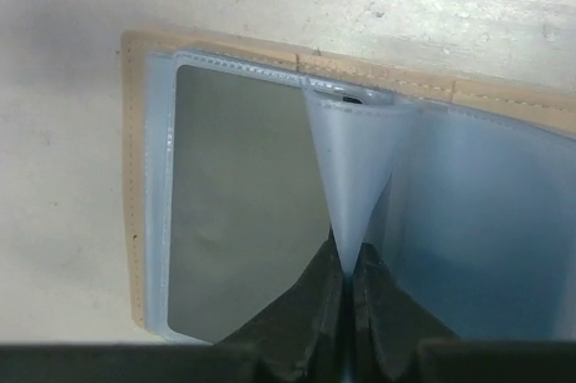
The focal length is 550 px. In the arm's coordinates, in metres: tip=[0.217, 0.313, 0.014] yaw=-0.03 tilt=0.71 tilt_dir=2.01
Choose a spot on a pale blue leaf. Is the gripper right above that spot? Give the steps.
Pale blue leaf: pixel (357, 150)
Where the gripper would land: (357, 243)
Offset right in the image ~ 0.002 m
Offset up in the image ~ 0.028 m
Image right, in the arm's axes = (cos(yaw), sin(yaw)) = (cos(-0.03), sin(-0.03)) = (1.000, -0.030)
Image up, in the arm's axes = (-sin(yaw), cos(yaw)) = (0.030, 1.000)
Move = offset right * image right + offset up * image up = 0.002 * (1.000, -0.030) + 0.028 * (0.030, 1.000) = (0.003, 0.028) m
Goal = tip + move = (0.217, 0.313) + (0.003, 0.028) = (0.220, 0.341) m
Distance to move = sqrt(0.003**2 + 0.028**2) = 0.028 m
Lined up (within 0.02 m)? 0.028 >= 0.02, so no
